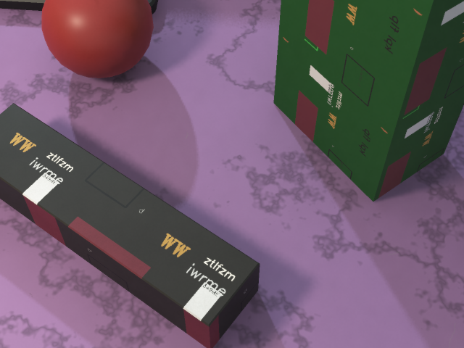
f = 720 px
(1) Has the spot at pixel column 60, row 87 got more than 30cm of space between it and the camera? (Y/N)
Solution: Y
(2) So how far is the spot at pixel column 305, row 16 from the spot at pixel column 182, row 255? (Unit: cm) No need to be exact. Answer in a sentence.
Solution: Between the spot at pixel column 305, row 16 and the spot at pixel column 182, row 255, the distance is 15cm.
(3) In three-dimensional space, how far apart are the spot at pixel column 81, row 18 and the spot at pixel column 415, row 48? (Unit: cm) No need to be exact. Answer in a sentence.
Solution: Going straight from the spot at pixel column 81, row 18 to the spot at pixel column 415, row 48 covers 22cm.
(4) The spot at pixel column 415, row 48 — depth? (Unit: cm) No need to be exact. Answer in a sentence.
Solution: From where the picture was taken, the spot at pixel column 415, row 48 is about 35cm away.
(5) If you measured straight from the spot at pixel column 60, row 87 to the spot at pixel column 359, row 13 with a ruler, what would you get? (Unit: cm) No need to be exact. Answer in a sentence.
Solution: The vector from the spot at pixel column 60, row 87 to the spot at pixel column 359, row 13 has a length of 24cm.
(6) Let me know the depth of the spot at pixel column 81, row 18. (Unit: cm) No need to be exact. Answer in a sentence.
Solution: The camera is separated from the spot at pixel column 81, row 18 by 46cm.
